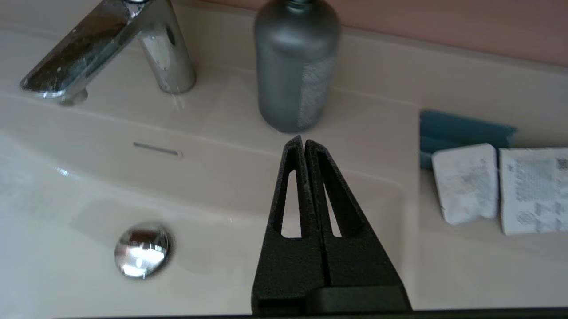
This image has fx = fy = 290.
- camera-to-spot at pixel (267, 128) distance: 325 mm
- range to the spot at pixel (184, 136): 320 mm
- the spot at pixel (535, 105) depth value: 307 mm
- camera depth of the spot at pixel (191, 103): 338 mm
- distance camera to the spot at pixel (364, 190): 311 mm
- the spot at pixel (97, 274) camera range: 350 mm
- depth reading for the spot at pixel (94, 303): 333 mm
